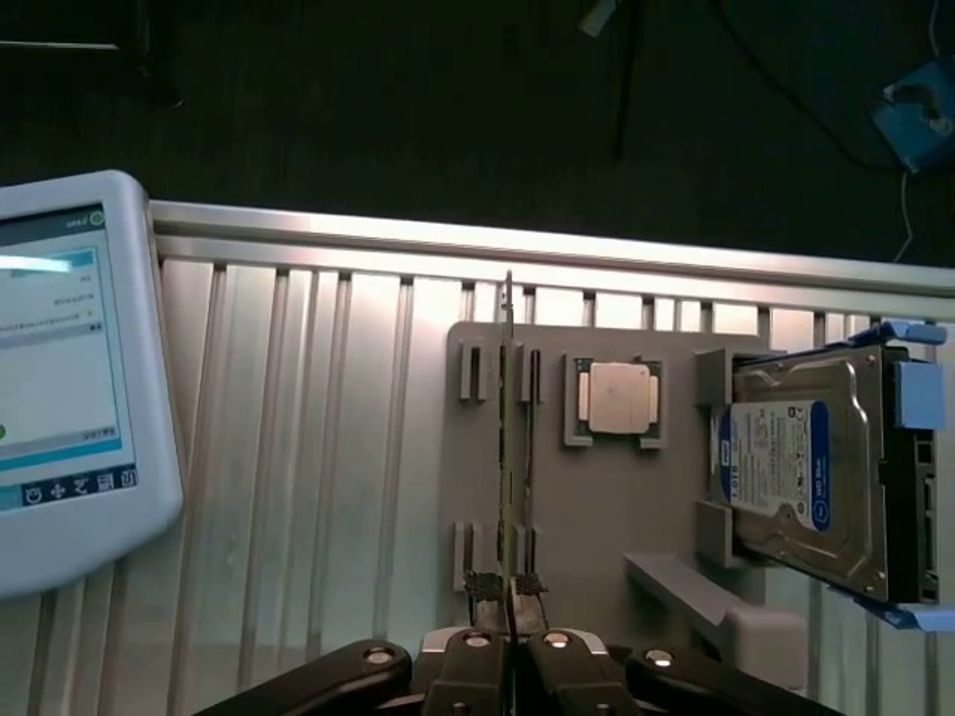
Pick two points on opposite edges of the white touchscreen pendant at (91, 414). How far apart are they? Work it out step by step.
True size: about 22.3 cm
Opposite edges: (91, 173), (91, 572)
Apparent size = 572 - 173 = 399 px
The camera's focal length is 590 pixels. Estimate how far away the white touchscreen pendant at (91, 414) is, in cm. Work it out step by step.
Depth = focal length * true size / apparent size = 590 * 22.3 / 399 = 33.0 cm
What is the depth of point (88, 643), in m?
0.345
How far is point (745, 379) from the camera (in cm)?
32.8
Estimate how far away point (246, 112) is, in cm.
123.3
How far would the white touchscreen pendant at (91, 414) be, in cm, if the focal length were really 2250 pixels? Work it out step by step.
Depth = focal length * true size / apparent size = 2250 * 22.3 / 399 = 125.8 cm
